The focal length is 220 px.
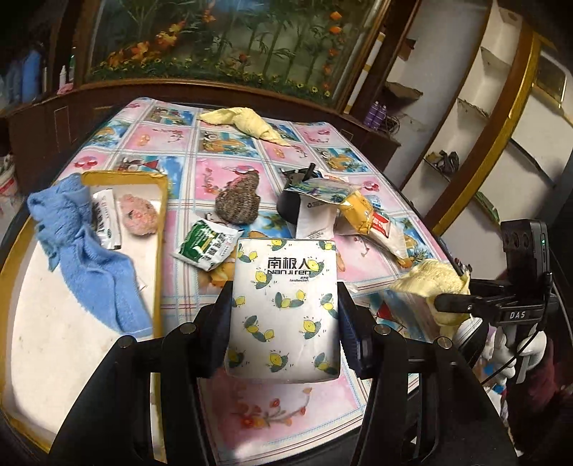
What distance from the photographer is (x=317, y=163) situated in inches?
19.86

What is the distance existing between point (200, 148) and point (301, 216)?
264mm

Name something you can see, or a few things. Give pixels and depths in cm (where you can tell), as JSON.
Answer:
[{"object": "cartoon tablecloth", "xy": [222, 158], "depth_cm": 38.5}, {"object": "blue towel", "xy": [86, 251]}, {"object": "gold-rimmed tray", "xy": [160, 229]}, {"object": "lemon-print tissue pack", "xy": [285, 308], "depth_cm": 9.9}]

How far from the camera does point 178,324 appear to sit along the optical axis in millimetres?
167

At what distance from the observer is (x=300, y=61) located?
112.1 centimetres

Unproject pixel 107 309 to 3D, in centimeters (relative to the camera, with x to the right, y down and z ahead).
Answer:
(-15.5, 6.6, 14.0)

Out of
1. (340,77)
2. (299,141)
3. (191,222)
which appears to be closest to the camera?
(191,222)

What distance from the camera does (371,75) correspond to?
1276 mm

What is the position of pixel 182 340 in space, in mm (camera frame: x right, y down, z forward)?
(-37, 39, 68)

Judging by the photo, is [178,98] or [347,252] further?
[178,98]

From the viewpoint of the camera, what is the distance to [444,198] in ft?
3.670

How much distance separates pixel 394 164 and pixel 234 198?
179.5 cm

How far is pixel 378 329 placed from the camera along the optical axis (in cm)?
7.5

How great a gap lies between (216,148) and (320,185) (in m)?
0.259

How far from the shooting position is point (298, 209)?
29.9 cm

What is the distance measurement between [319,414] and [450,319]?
161 mm

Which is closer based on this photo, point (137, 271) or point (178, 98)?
point (137, 271)

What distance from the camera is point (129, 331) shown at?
0.139m
